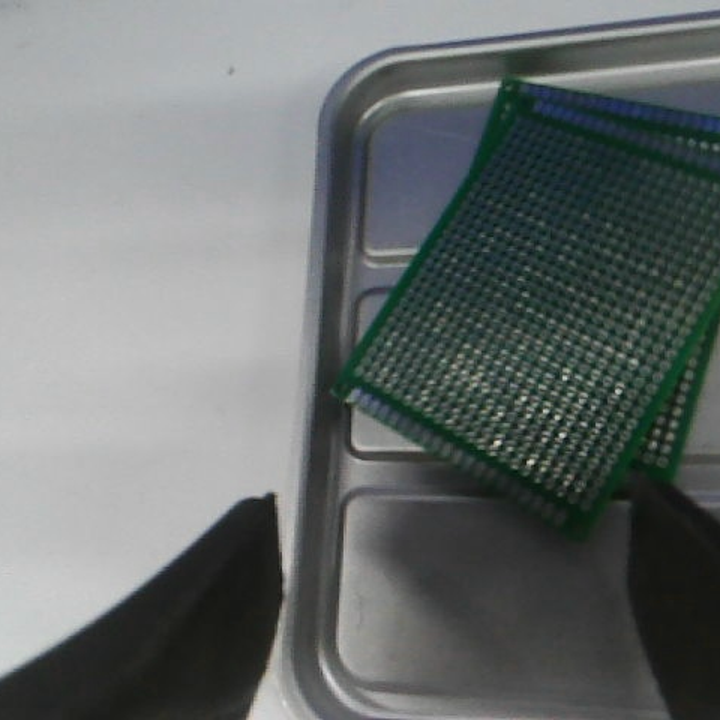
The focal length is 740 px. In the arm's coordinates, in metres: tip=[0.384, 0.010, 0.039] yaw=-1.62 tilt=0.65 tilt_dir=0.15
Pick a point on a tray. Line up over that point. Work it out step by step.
Tray: at (437, 603)
Spot straight below the gripper: (484, 546)
Gap right in the image ~ -0.009 m
Gap up in the image ~ -0.010 m
Image right, in the arm's axes = (cos(yaw), sin(yaw)) = (cos(-1.62), sin(-1.62)) = (-0.049, -0.999)
Image up, in the arm's axes = (-sin(yaw), cos(yaw)) = (0.999, -0.049)
Move = gap right * image right + gap up * image up = -0.009 * (-0.049, -0.999) + (-0.010) * (0.999, -0.049) = (-0.010, 0.009) m
Goal = tip + move = (0.384, 0.010) + (-0.010, 0.009) = (0.374, 0.019) m
Distance to move = sqrt((-0.010)**2 + 0.009**2) = 0.013 m
Lined up before the move (within 0.02 m)? 0.013 < 0.02, so yes
